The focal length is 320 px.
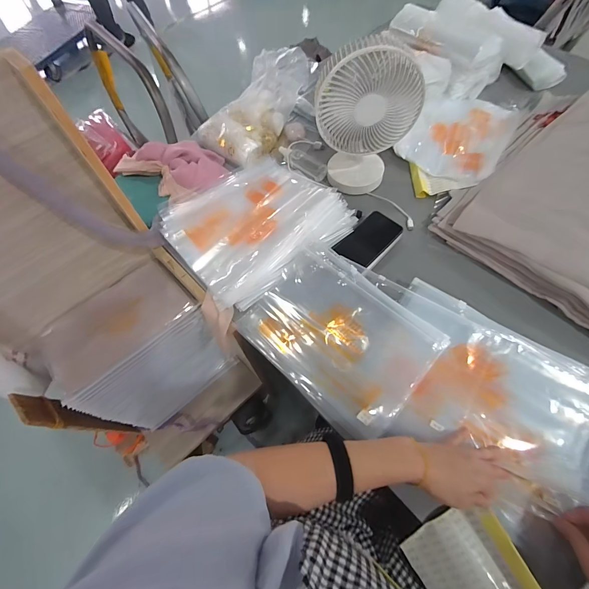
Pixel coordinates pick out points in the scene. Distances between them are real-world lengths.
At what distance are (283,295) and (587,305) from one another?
0.495 metres

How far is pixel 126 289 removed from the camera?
2.508 ft

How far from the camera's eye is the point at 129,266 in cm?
73.0

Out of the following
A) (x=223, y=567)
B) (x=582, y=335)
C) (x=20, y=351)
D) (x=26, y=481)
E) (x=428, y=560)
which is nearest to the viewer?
(x=223, y=567)

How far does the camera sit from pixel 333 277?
0.567m

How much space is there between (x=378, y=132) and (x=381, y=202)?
14.2cm

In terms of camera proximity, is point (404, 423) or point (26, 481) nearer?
point (404, 423)

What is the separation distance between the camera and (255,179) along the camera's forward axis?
70.3 centimetres

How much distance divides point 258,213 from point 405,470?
0.520 m

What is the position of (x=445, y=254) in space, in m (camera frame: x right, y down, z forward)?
(0.291, -0.078, 0.612)

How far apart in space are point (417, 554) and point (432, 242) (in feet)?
1.656

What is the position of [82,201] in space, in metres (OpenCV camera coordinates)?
(-0.371, -0.163, 0.556)

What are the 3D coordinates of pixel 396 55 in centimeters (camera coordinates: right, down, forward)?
(15.3, -35.9, 47.7)

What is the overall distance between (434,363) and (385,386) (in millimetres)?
87

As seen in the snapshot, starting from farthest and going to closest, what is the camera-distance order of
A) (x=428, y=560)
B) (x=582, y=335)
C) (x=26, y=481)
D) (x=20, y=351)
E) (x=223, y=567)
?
1. (x=26, y=481)
2. (x=20, y=351)
3. (x=582, y=335)
4. (x=428, y=560)
5. (x=223, y=567)

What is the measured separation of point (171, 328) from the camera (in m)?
0.643

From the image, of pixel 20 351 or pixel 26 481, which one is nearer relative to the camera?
pixel 20 351

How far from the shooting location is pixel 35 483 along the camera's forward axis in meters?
1.199

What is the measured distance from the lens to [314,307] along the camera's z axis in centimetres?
56.7

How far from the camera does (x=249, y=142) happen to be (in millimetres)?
733

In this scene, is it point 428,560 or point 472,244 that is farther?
point 472,244

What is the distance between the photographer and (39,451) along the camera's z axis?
1232 mm

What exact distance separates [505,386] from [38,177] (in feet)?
2.604
